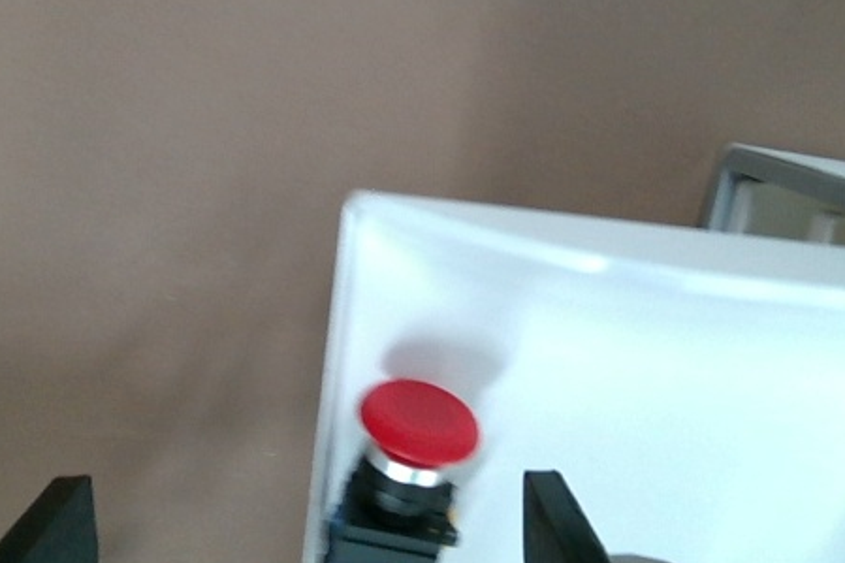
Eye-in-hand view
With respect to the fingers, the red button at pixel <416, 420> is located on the right.
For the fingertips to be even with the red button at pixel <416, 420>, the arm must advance 4.8 cm.
